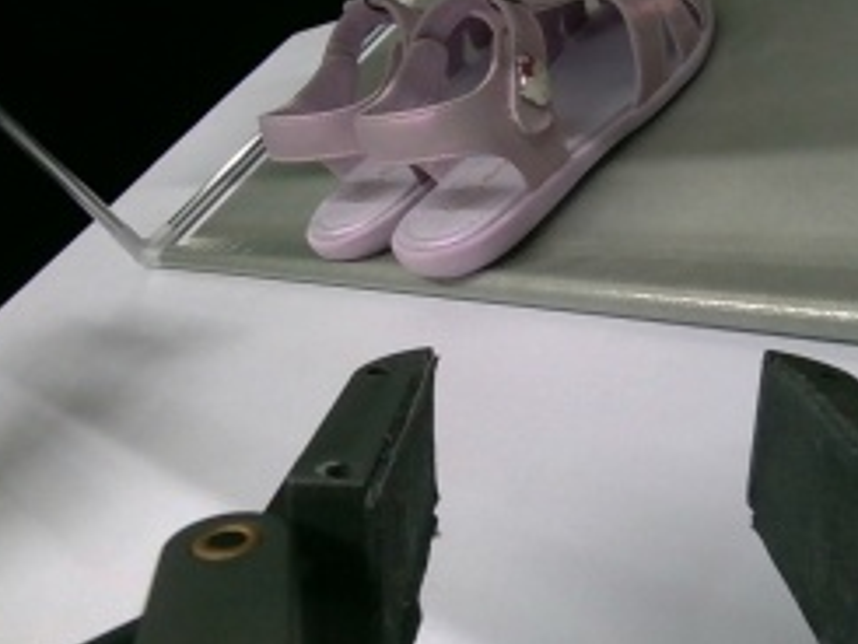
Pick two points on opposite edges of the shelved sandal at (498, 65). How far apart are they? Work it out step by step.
Actual span ≈ 8.3 cm
Opposite edges: (438, 0), (592, 167)
Apparent span = √((592 - 438)² + (167 - 0)²) = 227 px
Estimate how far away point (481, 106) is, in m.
0.235
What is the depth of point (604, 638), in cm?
16.3
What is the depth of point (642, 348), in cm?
21.5
